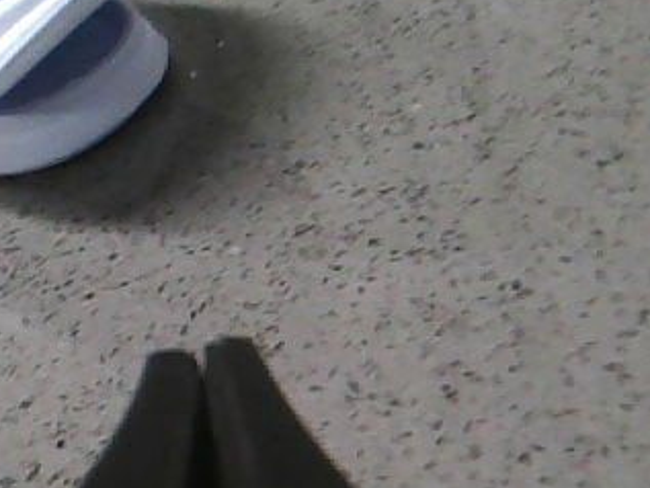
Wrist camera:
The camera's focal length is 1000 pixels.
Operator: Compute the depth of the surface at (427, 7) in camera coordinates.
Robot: 12.1 inches
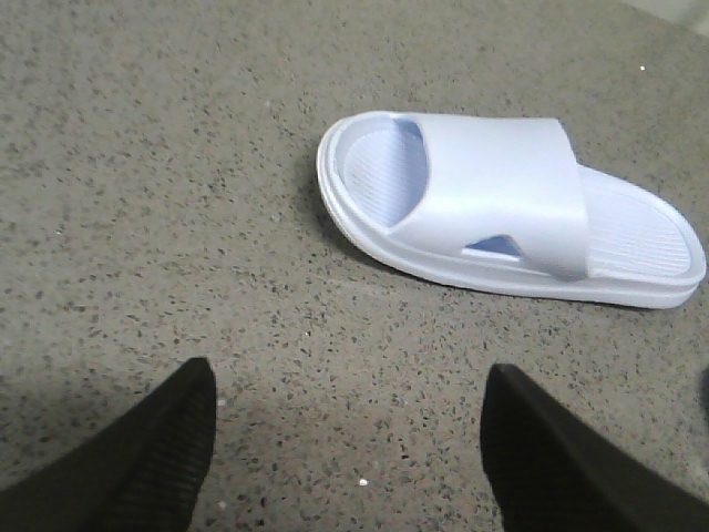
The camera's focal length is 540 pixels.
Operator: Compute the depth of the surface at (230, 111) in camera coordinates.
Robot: 11.2 inches
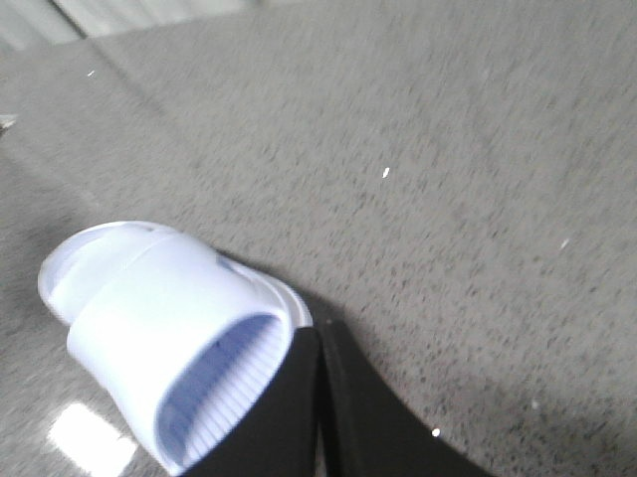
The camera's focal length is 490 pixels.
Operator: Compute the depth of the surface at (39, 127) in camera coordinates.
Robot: 28.2 inches
